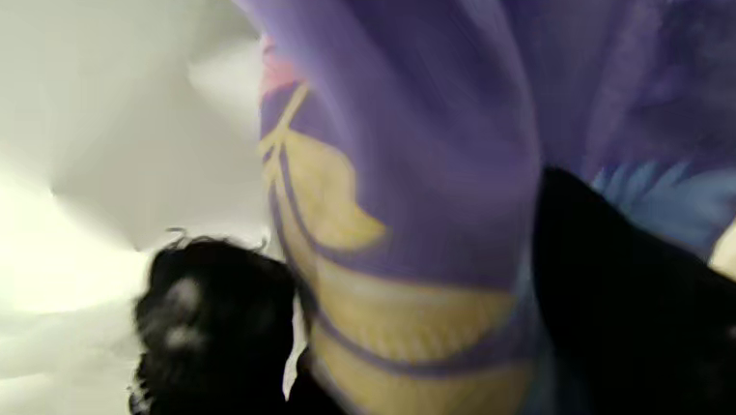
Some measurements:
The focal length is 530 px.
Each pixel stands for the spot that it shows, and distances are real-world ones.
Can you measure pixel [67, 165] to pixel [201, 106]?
Best guess: 19.2 centimeters.
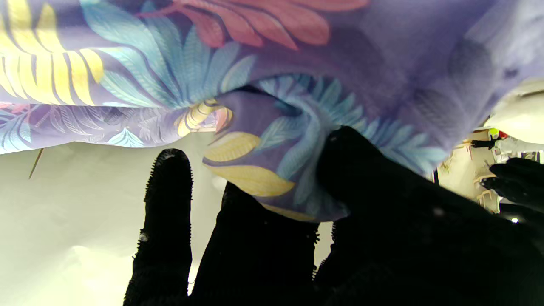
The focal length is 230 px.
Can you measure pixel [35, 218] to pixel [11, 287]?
Best guess: 10.6 centimeters.
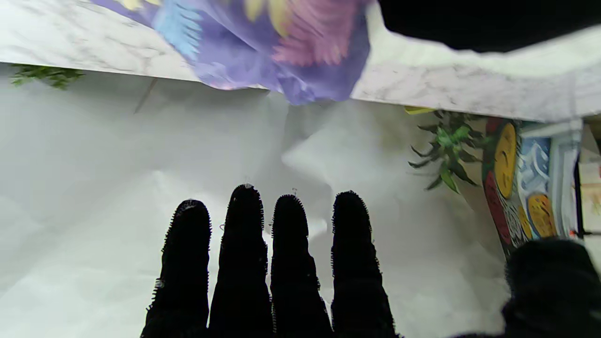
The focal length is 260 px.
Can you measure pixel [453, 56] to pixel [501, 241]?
Best guess: 80.3 centimeters.
